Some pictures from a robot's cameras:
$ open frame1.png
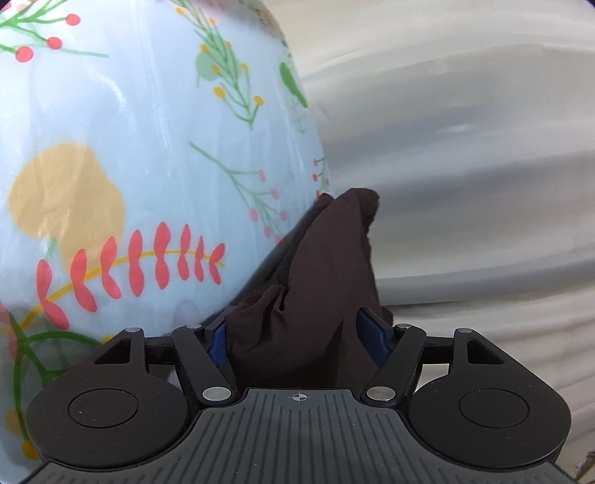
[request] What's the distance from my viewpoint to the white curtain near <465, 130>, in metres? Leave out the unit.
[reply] 0.374
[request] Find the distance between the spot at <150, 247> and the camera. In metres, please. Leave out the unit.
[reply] 0.130
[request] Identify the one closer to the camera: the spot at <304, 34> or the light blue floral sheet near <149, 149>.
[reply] light blue floral sheet near <149, 149>
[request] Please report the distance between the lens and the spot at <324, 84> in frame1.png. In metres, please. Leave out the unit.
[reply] 0.431
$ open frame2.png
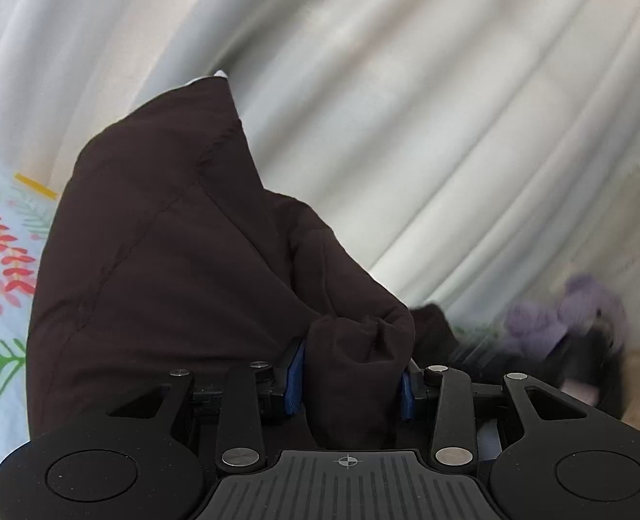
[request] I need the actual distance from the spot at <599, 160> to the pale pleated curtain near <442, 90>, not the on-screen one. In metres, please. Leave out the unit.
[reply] 0.476
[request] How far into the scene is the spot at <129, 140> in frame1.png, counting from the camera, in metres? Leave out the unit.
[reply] 0.123
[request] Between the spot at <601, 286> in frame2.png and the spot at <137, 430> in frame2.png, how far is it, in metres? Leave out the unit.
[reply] 0.764
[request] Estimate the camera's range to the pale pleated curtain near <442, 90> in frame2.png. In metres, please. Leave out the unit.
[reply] 0.443
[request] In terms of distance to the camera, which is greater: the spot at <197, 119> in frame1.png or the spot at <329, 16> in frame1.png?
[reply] spot at <329, 16> in frame1.png
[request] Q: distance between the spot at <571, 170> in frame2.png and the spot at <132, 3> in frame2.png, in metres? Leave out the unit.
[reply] 0.797
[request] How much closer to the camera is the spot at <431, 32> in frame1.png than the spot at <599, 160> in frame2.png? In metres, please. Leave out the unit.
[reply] 0.277
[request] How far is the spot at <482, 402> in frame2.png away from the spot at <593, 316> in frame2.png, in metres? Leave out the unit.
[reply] 0.661
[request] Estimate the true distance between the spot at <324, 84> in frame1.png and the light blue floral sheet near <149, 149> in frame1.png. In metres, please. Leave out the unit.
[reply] 0.398
